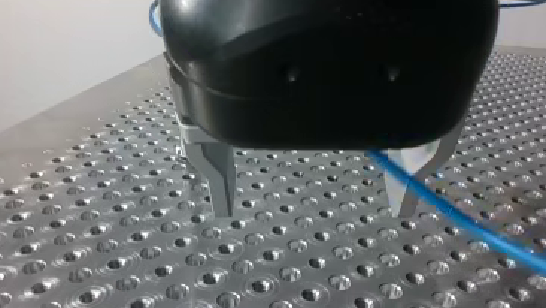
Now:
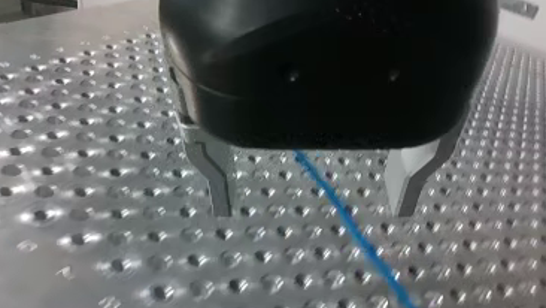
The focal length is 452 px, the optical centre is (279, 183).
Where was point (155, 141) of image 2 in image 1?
[164, 249]
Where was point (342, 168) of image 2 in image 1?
[371, 207]
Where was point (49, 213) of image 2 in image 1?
out of view
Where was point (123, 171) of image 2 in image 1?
[146, 300]
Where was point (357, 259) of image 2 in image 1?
[456, 305]
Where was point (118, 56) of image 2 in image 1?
[71, 166]
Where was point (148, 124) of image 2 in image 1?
[145, 232]
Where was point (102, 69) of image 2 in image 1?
[61, 187]
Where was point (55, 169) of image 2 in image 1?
out of view
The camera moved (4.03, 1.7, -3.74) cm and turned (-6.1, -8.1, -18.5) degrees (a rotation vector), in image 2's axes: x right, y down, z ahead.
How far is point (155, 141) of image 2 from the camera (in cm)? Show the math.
Match in image 1: (164, 249)
Lens distortion: small
With the camera's turn undone = (164, 249) rotated by (6.1, 8.1, 18.5) degrees = (223, 172)
Parallax in x = 223 - 155 = 68 px
Pixels from centre = 223 - 279 = -56 px
Depth = (focal length * move right - pixels from centre * move ahead) / parallax = (452 * 4.03 - (-56) * (-3.74)) / 68 = (1821.56 - 209.44) / 68 = 1612.12 / 68 = 23.7 cm
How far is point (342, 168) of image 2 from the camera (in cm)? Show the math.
Match in image 1: (371, 207)
Lens distortion: small
With the camera's turn undone = (371, 207) rotated by (6.1, 8.1, 18.5) degrees = (433, 199)
Parallax in x = 433 - 342 = 91 px
Pixels from centre = 433 - 279 = 154 px
Depth = (focal length * move right - pixels from centre * move ahead) / parallax = (452 * 4.03 - 154 * (-3.74)) / 91 = (1821.56 - (-575.96)) / 91 = 2397.52 / 91 = 26.3 cm
